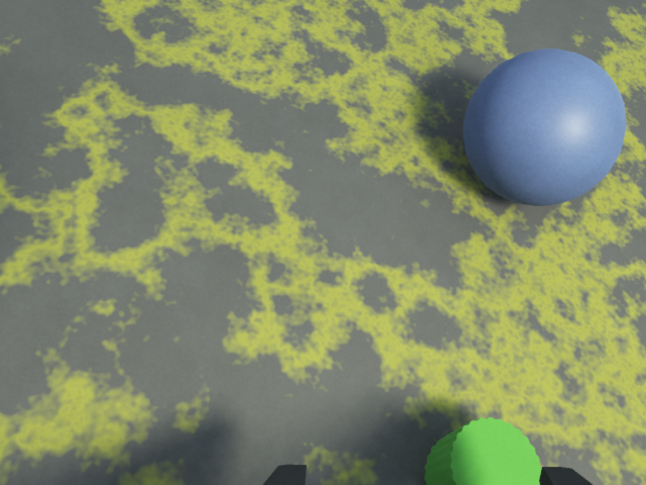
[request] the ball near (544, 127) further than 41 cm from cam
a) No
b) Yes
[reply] a)
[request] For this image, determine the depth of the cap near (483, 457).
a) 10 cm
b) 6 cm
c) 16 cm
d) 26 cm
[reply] c)
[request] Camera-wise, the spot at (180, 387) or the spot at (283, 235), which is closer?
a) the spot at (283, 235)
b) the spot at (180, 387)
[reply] b)
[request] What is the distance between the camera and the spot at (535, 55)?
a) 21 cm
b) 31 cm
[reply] a)
